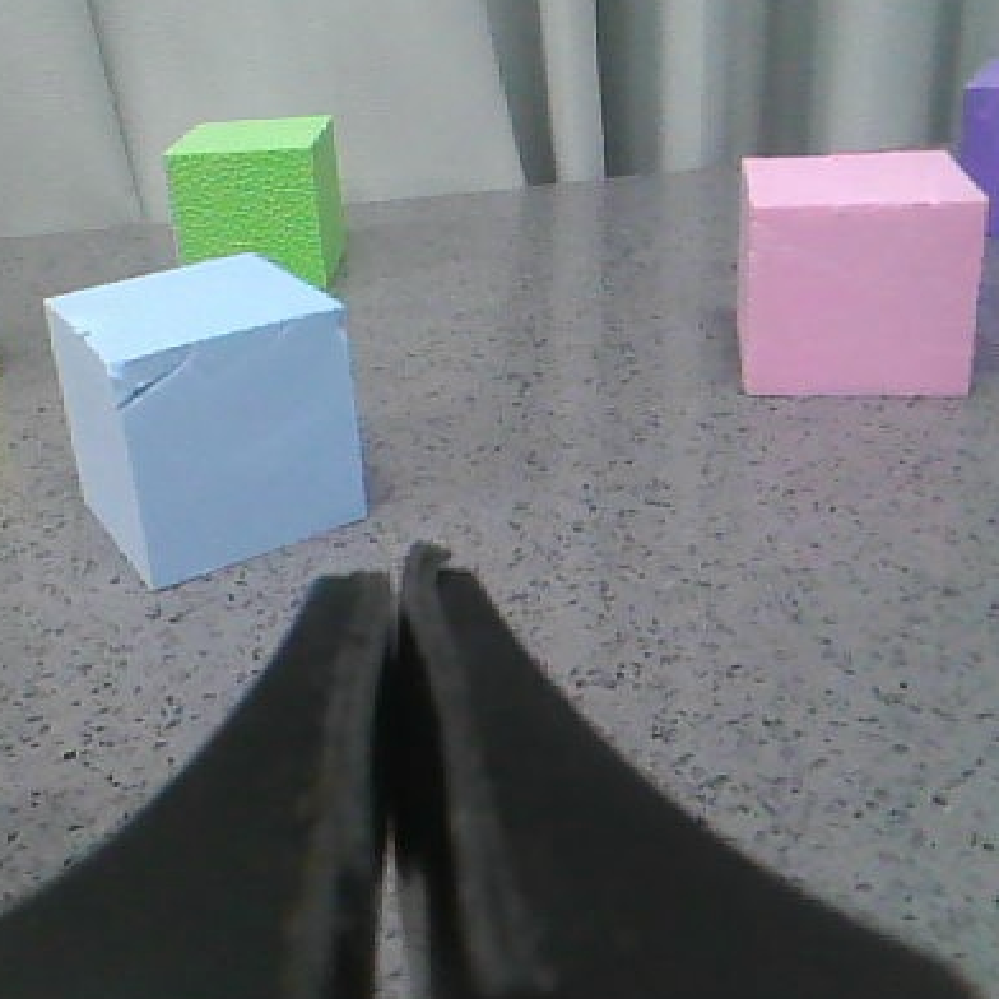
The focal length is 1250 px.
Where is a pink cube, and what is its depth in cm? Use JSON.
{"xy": [862, 243], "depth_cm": 35.4}
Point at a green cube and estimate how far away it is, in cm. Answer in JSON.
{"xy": [251, 179], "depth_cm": 49.5}
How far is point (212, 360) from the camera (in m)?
0.292
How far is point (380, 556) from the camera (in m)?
0.310
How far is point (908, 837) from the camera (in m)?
0.210
